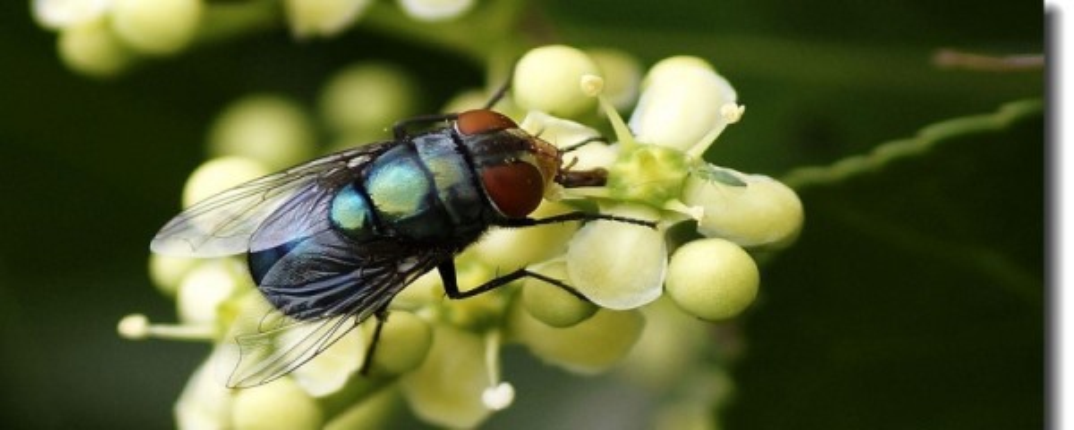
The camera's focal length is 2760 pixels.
the flower bud at (580, 339) depth value (mm) = 71
closer to camera (pixel (303, 88) vs the fly) = fly
real distance the fly at (373, 230) to the flower bud at (580, 339) (mm) = 6
3D distance between the white flower petal at (745, 210) and pixel (8, 189) (mm) = 31
pixel (8, 189) vs the white flower petal at (745, 210) depth delta (mm) = 22
pixel (346, 283) depth (from camera) (mm) = 71
pixel (34, 60) observed depth (mm) = 89
